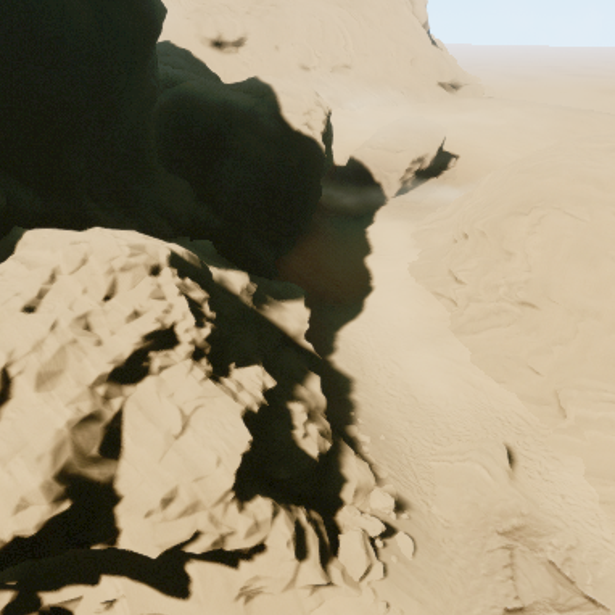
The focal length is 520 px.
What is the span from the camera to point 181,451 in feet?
48.1

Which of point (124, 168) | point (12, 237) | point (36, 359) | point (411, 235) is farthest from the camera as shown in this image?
point (411, 235)

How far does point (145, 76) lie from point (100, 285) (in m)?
18.6

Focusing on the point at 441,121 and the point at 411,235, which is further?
the point at 441,121

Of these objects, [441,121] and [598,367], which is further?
[441,121]

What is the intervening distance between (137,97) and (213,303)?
1633 cm

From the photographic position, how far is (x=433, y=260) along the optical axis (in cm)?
3697

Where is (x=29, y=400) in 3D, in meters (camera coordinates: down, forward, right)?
(2.44, 13.12, -7.31)

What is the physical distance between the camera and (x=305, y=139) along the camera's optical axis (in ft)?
132

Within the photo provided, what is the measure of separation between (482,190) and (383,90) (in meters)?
41.7

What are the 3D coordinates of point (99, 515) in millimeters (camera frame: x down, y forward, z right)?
(5449, 13066, -5465)

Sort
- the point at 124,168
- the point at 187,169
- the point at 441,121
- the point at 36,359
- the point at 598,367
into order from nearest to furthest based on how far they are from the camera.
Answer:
the point at 36,359 < the point at 598,367 < the point at 124,168 < the point at 187,169 < the point at 441,121

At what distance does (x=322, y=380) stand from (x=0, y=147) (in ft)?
62.7

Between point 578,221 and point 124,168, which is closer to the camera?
point 578,221

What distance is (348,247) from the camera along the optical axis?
42.7 meters

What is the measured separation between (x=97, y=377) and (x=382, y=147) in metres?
45.1

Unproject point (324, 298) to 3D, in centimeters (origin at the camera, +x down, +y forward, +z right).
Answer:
(-62, 3785, 115)

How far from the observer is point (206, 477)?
47.6 ft

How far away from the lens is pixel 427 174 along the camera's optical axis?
54.1 meters

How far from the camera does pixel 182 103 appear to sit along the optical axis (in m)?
38.9

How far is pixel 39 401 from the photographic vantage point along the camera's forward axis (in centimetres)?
1323

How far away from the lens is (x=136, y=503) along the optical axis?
13375 millimetres

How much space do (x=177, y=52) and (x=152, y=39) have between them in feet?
81.2
